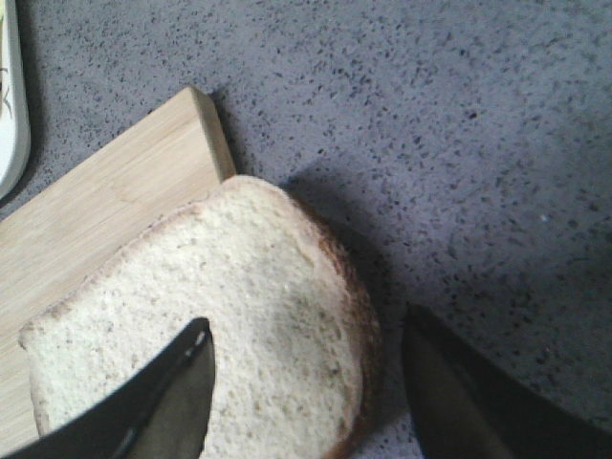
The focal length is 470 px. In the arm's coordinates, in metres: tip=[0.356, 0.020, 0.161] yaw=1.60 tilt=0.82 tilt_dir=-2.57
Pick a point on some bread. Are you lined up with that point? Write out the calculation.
Bread: pixel (239, 258)
Spot straight below the gripper: (352, 350)
Gap right in the picture ≈ -0.039 m
Gap up in the picture ≈ 0.032 m
Picture right, in the arm's axes = (cos(yaw), sin(yaw)) = (cos(1.60), sin(1.60)) = (-0.029, 1.000)
Picture up, in the arm's axes = (-sin(yaw), cos(yaw)) = (-1.000, -0.029)
Move = gap right * picture right + gap up * picture up = -0.039 * (-0.029, 1.000) + 0.032 * (-1.000, -0.029) = (-0.031, -0.040) m
New position = tip + move = (0.356, 0.020) + (-0.031, -0.040) = (0.325, -0.020) m
Length of the move = sqrt((-0.031)^2 + (-0.040)^2) = 0.051 m
Lined up (within 0.02 m)? 0.051 >= 0.02, so no
